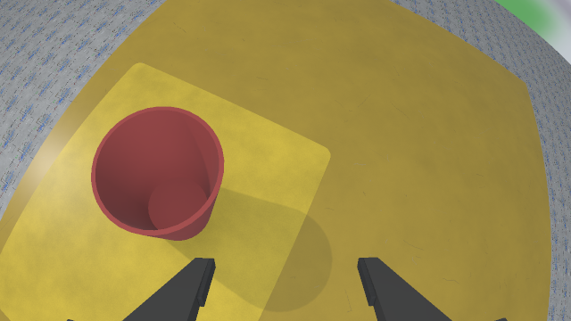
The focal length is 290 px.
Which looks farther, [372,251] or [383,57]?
[383,57]

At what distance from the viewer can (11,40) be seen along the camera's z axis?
4.507 feet

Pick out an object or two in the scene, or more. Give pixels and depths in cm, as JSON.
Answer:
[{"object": "cup", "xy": [159, 173], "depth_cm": 23.1}]

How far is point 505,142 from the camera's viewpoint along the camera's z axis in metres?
0.36

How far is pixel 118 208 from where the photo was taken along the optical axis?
166 mm

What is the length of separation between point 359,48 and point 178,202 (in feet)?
1.00

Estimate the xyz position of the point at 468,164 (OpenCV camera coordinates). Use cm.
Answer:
(23.5, 0.5, 32.2)

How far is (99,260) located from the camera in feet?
0.67

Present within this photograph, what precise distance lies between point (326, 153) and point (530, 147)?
385mm

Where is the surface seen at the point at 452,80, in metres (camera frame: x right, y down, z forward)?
(0.260, -0.124, 0.390)

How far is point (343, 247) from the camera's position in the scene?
0.822ft

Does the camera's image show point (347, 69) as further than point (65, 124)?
Yes

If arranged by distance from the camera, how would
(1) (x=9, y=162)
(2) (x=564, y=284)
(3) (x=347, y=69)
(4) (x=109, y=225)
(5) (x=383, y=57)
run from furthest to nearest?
1. (2) (x=564, y=284)
2. (1) (x=9, y=162)
3. (5) (x=383, y=57)
4. (3) (x=347, y=69)
5. (4) (x=109, y=225)

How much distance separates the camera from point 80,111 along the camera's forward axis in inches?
10.22

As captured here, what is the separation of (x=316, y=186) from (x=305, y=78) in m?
0.13

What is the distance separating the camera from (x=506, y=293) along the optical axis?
0.832ft

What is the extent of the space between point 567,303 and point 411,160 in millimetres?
2454

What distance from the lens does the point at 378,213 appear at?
271 millimetres
